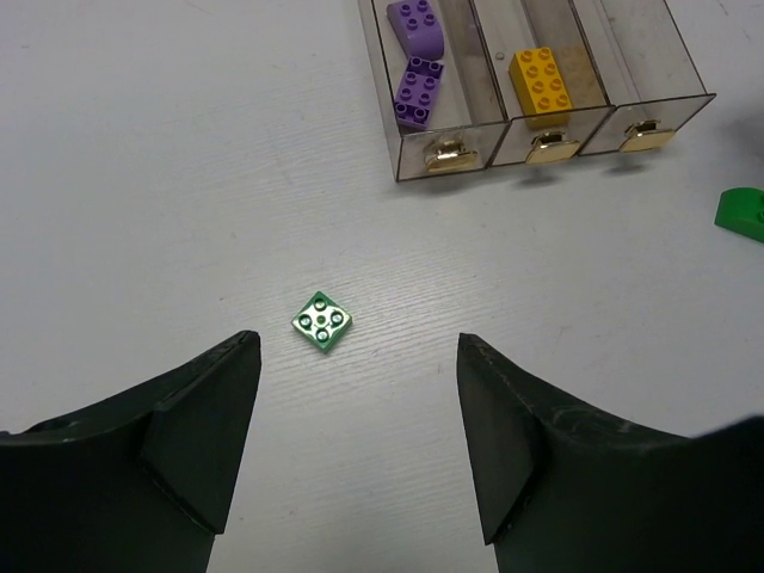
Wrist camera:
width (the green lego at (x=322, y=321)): 3.4 cm
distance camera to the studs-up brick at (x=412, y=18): 40.4 cm
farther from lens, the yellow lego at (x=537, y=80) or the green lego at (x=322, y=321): The yellow lego
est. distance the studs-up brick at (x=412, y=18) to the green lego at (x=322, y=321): 27.7 cm
